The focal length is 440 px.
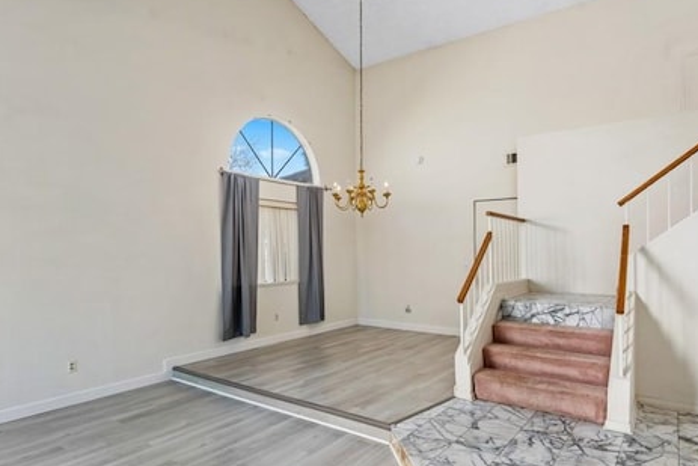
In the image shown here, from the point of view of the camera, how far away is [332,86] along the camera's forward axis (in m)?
7.74

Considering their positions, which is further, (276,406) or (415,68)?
(415,68)

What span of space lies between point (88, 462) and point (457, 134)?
616 cm

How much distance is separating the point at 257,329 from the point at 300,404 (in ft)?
8.11

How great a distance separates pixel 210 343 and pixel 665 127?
5.94m

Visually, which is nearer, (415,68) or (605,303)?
(605,303)

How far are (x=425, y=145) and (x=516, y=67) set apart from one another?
1751 mm

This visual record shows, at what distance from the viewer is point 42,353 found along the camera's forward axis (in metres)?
4.18

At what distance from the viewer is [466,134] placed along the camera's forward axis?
6849mm

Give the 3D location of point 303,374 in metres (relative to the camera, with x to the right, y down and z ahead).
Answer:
(-0.50, 1.59, 4.81)

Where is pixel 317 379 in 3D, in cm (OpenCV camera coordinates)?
(-34, 158, 464)

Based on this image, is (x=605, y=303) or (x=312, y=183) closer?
(x=605, y=303)

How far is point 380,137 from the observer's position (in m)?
7.91

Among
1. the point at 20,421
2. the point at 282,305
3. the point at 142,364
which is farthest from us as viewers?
the point at 282,305

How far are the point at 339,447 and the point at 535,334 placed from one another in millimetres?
2253

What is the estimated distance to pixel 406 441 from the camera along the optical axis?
3152mm

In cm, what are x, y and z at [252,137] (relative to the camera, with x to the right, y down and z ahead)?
(-140, -137, 643)

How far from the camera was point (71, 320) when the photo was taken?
4.39 meters

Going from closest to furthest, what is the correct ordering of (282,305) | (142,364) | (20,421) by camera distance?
(20,421), (142,364), (282,305)

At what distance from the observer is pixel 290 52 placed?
22.7 feet

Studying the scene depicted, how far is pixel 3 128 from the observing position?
13.3 ft

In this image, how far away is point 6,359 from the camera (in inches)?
156

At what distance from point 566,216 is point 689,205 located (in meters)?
1.22
